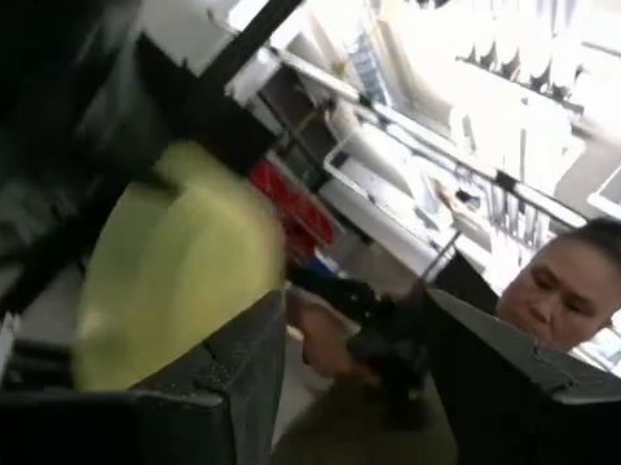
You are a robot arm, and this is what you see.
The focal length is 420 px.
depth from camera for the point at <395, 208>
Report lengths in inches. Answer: 185.8
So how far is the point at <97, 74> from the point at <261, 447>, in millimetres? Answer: 154
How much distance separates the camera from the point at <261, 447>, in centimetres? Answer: 7.9
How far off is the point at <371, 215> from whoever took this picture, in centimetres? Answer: 471.8
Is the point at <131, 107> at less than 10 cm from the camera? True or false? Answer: false
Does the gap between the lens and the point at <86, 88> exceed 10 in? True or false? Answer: false
